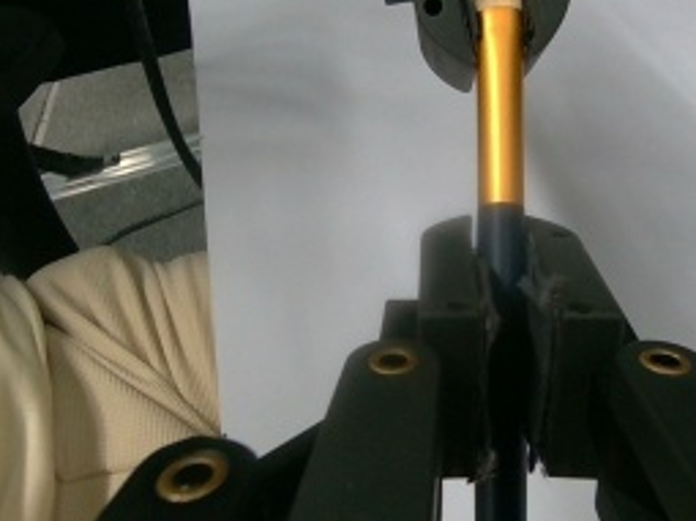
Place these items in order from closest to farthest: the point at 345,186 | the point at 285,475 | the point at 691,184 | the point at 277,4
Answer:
the point at 285,475
the point at 691,184
the point at 345,186
the point at 277,4

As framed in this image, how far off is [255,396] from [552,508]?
0.419ft

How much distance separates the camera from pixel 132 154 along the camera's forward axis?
5.037 feet

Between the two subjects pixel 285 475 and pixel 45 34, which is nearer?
pixel 285 475

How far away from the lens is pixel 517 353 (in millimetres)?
85

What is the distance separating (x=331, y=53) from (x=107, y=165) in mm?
1258

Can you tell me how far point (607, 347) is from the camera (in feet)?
0.23

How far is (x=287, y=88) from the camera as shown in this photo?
39.1cm

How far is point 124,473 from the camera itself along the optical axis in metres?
0.30

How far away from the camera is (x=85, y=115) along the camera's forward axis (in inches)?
67.90

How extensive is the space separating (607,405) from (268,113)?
1.122ft

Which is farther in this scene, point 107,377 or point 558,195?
point 107,377

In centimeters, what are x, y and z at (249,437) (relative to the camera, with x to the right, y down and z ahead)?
(-3.8, 7.1, 25.0)

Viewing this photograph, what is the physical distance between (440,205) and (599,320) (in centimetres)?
23.4

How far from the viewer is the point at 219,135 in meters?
0.38

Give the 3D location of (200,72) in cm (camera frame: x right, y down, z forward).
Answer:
(-10.1, -13.2, 42.8)

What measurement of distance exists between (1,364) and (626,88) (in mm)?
348

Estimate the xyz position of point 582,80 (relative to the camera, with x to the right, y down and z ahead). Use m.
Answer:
(0.136, -0.105, 0.327)

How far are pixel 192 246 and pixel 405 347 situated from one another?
4.201 ft

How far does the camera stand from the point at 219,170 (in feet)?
1.17

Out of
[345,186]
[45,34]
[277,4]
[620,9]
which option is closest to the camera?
[345,186]

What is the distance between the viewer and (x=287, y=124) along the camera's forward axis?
1.208ft

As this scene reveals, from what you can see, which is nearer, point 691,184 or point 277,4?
point 691,184
